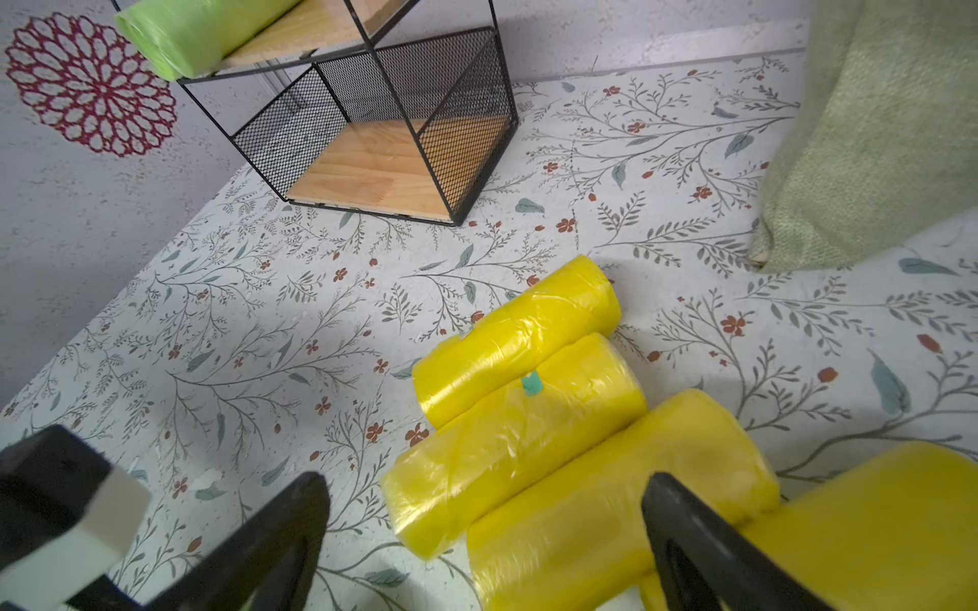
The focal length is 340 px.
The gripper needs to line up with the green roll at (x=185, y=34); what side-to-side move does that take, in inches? Should be 9.8 in left.
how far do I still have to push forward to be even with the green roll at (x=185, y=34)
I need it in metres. That'd be 0.274 m.
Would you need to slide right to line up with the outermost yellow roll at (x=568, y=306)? Yep.
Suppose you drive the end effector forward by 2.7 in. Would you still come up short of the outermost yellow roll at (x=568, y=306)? Yep.
